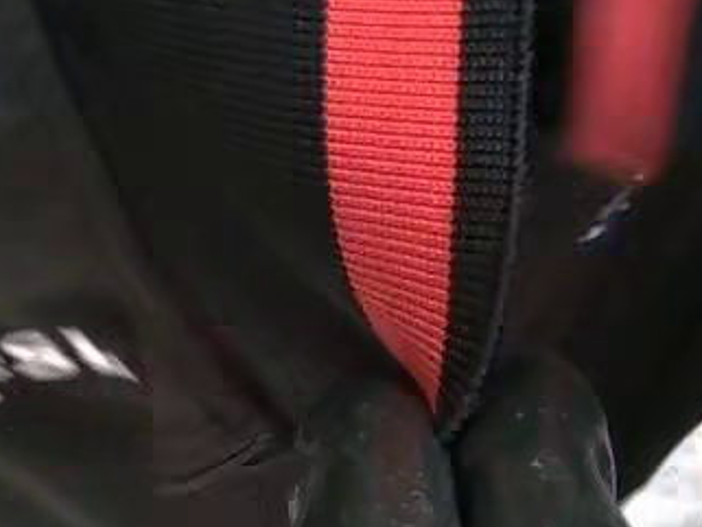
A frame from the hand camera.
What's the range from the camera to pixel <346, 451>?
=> 0.071 m
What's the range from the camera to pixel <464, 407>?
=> 0.077 m
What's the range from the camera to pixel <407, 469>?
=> 0.069 m
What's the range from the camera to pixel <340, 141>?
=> 0.086 m
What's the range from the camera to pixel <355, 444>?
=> 0.071 m
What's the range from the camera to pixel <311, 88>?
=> 0.088 m
